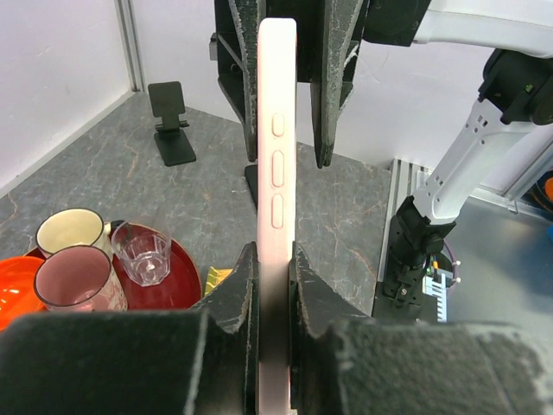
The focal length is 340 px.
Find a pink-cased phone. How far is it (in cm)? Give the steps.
Position in the image: (277, 32)
Opposite edges: (258, 216), (295, 216)
Size in pixels = 295 − 258 = 37 px
True size ≈ 1.2 cm
Depth = focal length × true size ÷ size in pixels = 340 × 1.2 ÷ 37 = 11.0 cm
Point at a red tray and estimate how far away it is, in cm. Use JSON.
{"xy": [179, 291], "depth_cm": 54.7}
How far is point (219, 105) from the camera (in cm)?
89.3
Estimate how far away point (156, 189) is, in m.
0.687
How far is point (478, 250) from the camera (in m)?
0.707
